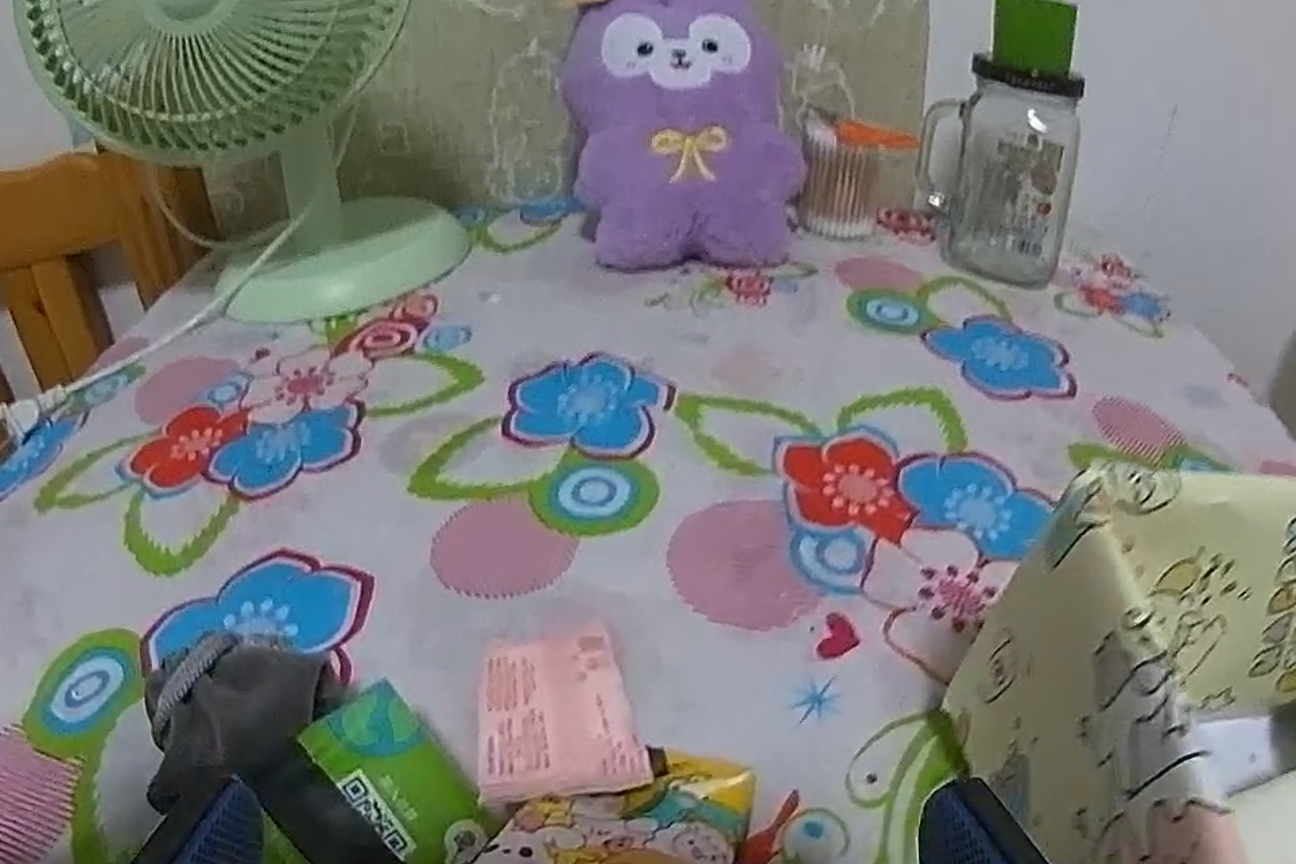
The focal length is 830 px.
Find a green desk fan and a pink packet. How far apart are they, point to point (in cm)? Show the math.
Green desk fan: at (220, 74), depth ≈ 33.1 cm
Pink packet: at (562, 728), depth ≈ 19.9 cm
Difference in the image plane ≈ 32.9 cm
Depth difference = 33.1 - 19.9 = 13.2 cm
Distance = √(difference in the image plane² + depth difference²) = √(32.9² + 13.2²) = 35.4 cm
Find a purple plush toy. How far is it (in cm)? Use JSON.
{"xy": [682, 128], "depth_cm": 43.8}
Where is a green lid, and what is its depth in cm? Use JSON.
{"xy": [1036, 34], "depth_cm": 36.3}
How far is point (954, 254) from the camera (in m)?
0.48
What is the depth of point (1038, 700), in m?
0.16
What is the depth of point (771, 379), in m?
0.38
